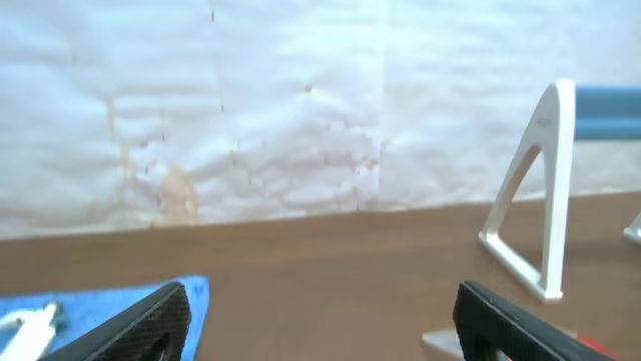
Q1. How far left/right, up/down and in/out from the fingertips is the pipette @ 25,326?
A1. 0.330 m to the left; 0.227 m down; 0.155 m forward

